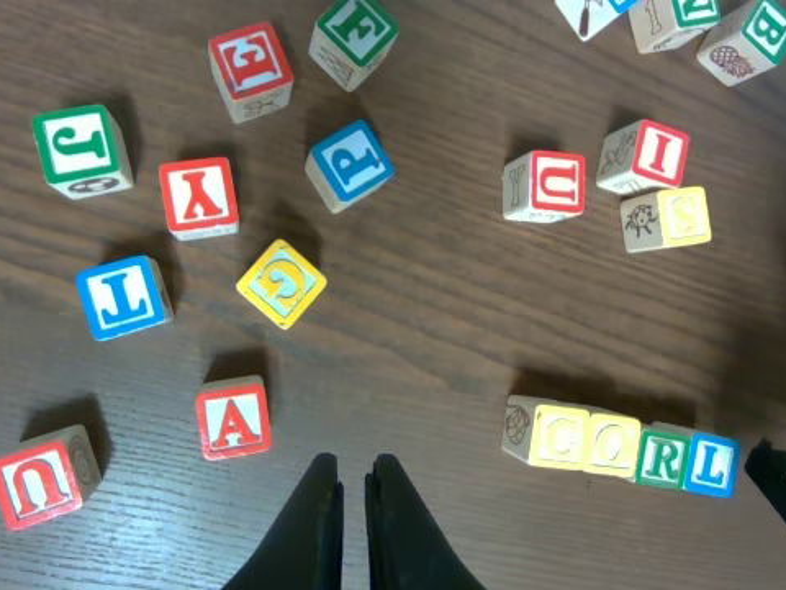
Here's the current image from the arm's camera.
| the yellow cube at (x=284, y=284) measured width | 1.2 in |
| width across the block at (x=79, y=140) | 1.3 in |
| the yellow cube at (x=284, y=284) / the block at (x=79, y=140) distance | 4.1 in |
